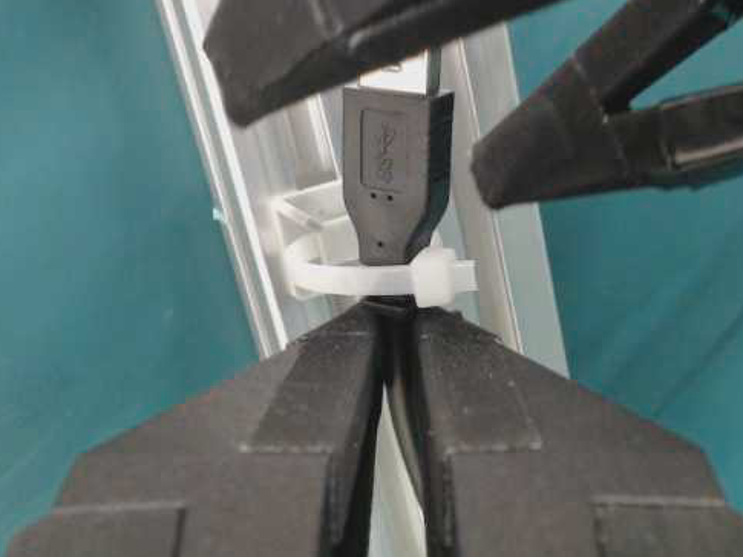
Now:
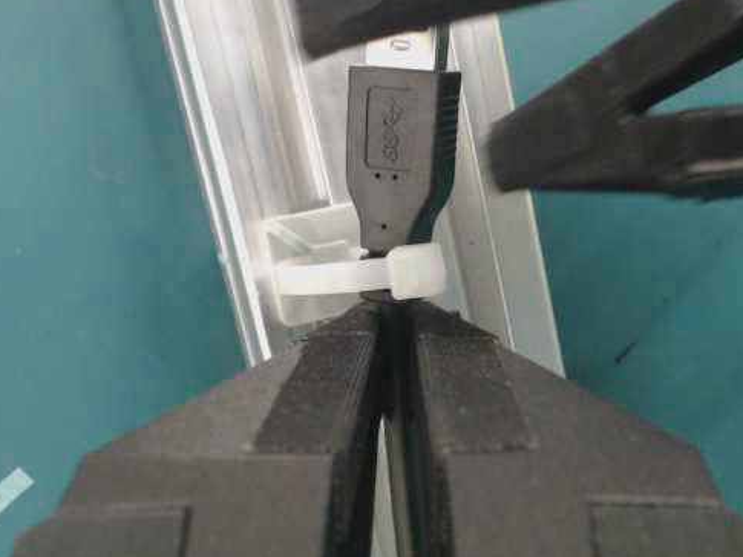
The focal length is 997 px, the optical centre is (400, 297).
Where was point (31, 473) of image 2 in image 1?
out of view
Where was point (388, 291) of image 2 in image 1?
moved
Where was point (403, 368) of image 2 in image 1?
moved
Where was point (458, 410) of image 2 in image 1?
on the gripper
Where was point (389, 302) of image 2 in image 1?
moved
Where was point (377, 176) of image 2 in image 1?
moved
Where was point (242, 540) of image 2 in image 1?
on the gripper
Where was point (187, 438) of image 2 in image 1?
on the gripper
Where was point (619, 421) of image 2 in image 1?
on the gripper
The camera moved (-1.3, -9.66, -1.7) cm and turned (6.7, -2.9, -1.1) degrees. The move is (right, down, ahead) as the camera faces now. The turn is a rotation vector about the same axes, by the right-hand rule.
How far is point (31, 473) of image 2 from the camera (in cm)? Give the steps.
In image 1: out of view, so can't triangulate
Estimated depth ≈ 19.9 cm
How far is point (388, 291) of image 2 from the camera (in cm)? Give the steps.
In image 1: it moved, so can't triangulate
Estimated depth ≈ 14.4 cm
